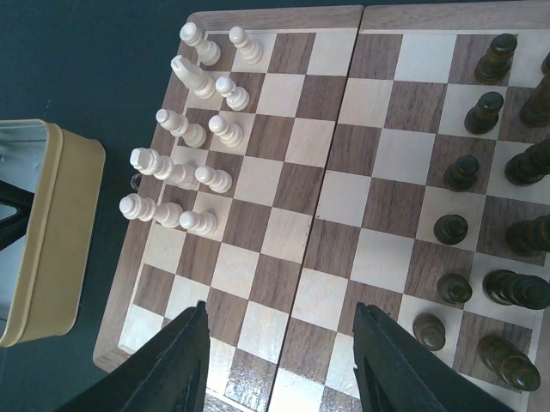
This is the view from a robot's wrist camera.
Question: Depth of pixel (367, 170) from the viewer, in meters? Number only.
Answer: 0.199

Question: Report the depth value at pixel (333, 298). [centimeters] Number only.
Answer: 19.4

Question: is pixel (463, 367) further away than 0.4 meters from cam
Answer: no

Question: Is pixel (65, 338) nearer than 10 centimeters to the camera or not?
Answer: no

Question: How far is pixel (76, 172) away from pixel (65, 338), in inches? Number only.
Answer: 5.8

